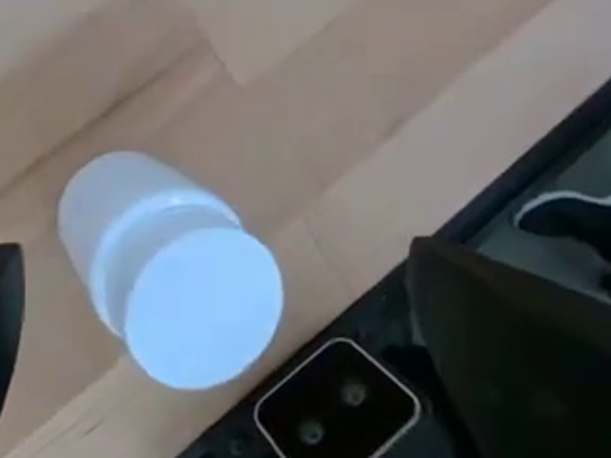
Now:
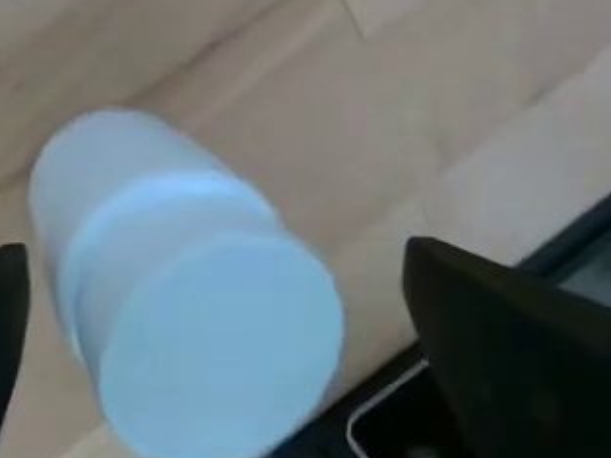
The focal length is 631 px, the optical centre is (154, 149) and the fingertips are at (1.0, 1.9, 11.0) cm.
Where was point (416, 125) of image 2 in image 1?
[292, 156]
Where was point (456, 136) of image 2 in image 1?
[330, 163]
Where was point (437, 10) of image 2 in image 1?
[299, 64]
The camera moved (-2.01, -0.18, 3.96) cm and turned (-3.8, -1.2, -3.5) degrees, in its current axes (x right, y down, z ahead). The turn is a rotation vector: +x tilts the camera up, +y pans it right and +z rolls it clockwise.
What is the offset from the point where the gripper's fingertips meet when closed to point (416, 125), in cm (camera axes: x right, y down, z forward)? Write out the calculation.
Match in image 1: (292, 156)
Lens distortion: small
With the camera's turn undone = (292, 156) rotated by (3.8, 1.2, 3.5) degrees = (307, 123)
Parallax in x = 307 - 416 = -109 px
Pixels from centre = 307 - 154 = 153 px
Depth = (focal length * move right - pixels from centre * move ahead) / parallax = (631 * (-2.01) - 153 * 3.96) / (-109) = (-1268.31 - 605.88) / (-109) = -1874.19 / (-109) = 17.2 cm
Right of the camera = (x - centre x) * depth / focal length = (416 - 154) * 17.2 / 631 = 7.1 cm
Down from the camera = (y - centre y) * depth / focal length = (125 - 149) * 17.2 / 631 = -0.7 cm
Offset = (right, down, depth) - fingertips = (7.1, -0.7, 17.2) - (1.0, 1.9, 11.0) = (6.1, -2.6, 6.2) cm
Between the fingers? no
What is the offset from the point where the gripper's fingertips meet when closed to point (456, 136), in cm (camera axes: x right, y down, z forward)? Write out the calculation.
Match in image 1: (330, 163)
Lens distortion: small
With the camera's turn undone = (330, 163) rotated by (3.8, 1.2, 3.5) degrees = (344, 132)
Parallax in x = 344 - 456 = -112 px
Pixels from centre = 344 - 154 = 190 px
Depth = (focal length * move right - pixels from centre * move ahead) / parallax = (631 * (-2.01) - 190 * 3.96) / (-112) = (-1268.31 - 752.4) / (-112) = -2020.71 / (-112) = 18.0 cm
Right of the camera = (x - centre x) * depth / focal length = (456 - 154) * 18.0 / 631 = 8.6 cm
Down from the camera = (y - centre y) * depth / focal length = (136 - 149) * 18.0 / 631 = -0.4 cm
Offset = (right, down, depth) - fingertips = (8.6, -0.4, 18.0) - (1.0, 1.9, 11.0) = (7.6, -2.3, 7.0) cm
Between the fingers? no
